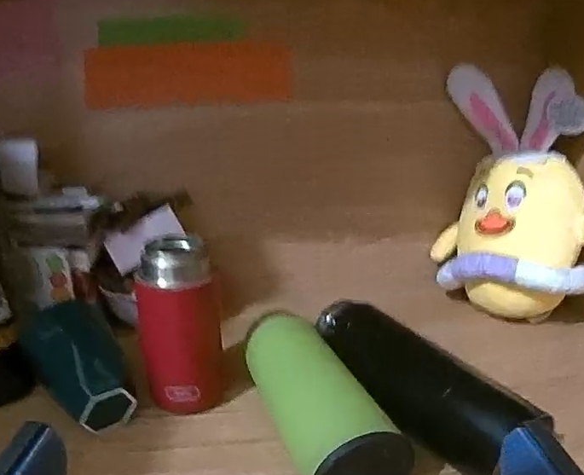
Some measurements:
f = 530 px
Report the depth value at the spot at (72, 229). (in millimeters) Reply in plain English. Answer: 415 mm.
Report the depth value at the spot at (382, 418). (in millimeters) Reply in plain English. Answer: 287 mm.
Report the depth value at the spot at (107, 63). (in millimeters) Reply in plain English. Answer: 487 mm.
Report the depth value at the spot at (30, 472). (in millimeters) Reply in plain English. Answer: 84 mm.
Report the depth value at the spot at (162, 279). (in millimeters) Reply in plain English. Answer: 347 mm.
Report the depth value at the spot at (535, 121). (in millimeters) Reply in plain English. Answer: 536 mm.
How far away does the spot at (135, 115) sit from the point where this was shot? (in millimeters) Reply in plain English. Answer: Roughly 510 mm.
